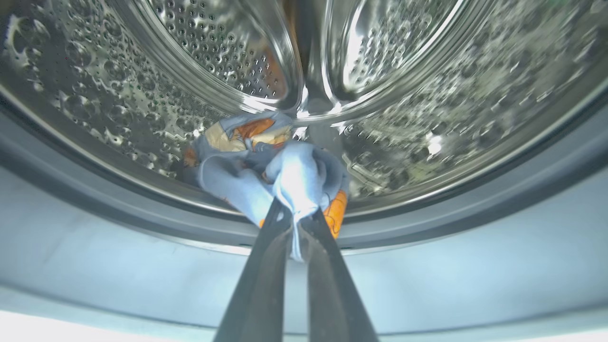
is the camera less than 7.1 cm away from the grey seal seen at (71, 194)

no

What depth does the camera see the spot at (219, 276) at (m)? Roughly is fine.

0.17

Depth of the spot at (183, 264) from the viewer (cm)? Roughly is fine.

17

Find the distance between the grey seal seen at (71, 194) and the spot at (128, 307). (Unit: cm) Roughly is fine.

8

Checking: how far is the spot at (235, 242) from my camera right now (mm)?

190

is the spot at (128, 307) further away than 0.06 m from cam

yes

